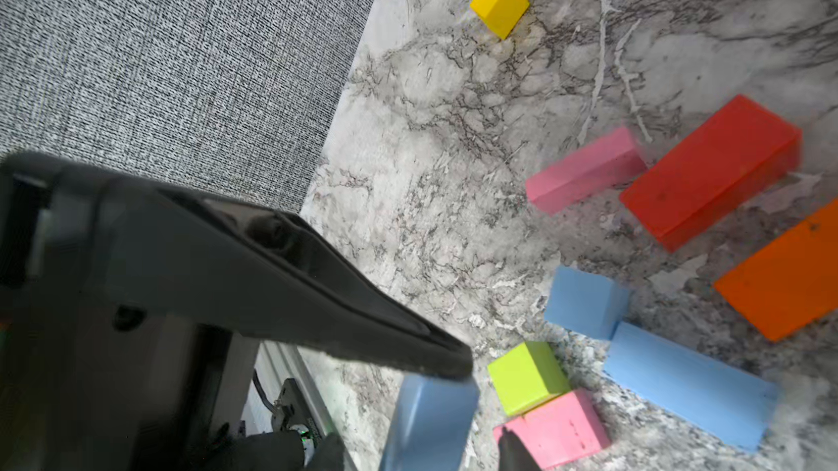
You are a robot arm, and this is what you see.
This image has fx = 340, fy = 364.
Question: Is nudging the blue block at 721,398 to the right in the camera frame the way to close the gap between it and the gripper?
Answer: No.

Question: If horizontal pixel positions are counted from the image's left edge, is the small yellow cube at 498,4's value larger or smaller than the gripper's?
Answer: Larger.

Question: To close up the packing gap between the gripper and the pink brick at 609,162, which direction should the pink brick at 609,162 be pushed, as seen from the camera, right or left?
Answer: Left.

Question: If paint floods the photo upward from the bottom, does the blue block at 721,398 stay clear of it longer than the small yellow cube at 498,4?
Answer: No.

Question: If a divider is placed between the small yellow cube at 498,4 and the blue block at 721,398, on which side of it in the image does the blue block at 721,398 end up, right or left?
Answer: Right.

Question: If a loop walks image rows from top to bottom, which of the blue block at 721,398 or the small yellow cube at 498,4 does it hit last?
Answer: The blue block.

